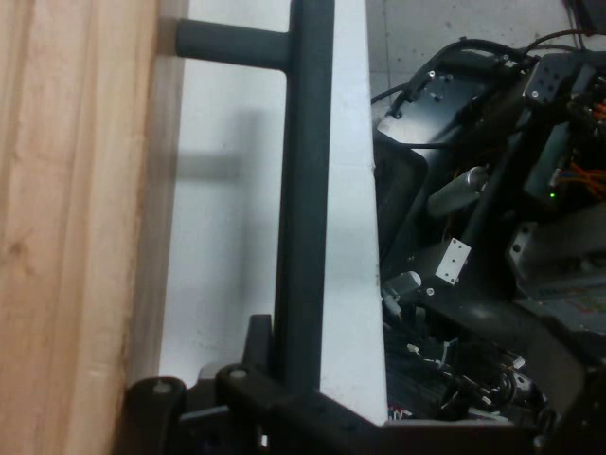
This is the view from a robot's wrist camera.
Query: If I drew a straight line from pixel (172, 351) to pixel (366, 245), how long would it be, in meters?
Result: 0.104 meters
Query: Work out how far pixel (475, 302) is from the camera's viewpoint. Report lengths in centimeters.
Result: 66.0 centimeters
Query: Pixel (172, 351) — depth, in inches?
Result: 10.1 inches
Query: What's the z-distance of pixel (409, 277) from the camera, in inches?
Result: 23.9 inches
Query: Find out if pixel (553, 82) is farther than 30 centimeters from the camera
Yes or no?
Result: yes
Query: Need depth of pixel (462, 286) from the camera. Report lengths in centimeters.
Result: 65.7 centimeters
